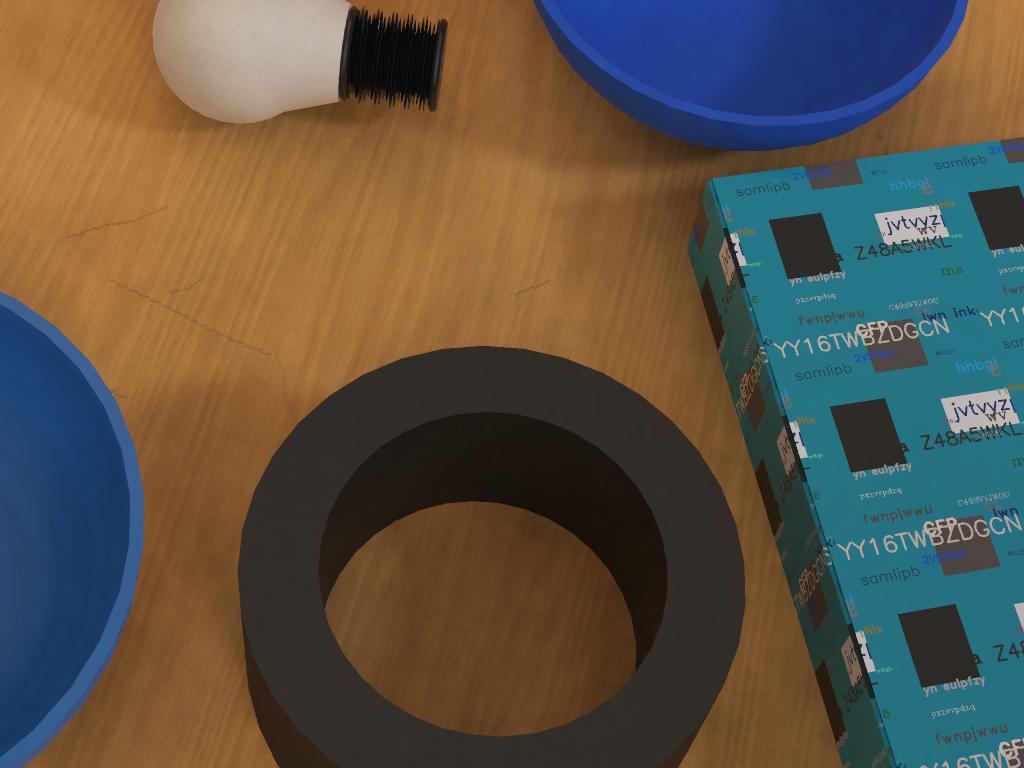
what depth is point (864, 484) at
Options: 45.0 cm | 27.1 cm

45.0 cm

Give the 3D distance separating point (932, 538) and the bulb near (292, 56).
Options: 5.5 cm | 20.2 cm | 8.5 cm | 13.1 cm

20.2 cm

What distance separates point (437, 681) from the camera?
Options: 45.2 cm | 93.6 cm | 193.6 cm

45.2 cm

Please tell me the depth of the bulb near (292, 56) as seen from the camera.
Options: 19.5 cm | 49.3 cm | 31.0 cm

49.3 cm

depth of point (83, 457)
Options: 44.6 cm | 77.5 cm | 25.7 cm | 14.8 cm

44.6 cm

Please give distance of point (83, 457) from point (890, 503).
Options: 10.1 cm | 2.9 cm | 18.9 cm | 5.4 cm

18.9 cm

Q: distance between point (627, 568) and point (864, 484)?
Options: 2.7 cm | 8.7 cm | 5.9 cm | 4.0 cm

5.9 cm

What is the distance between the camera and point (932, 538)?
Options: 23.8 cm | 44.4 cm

44.4 cm

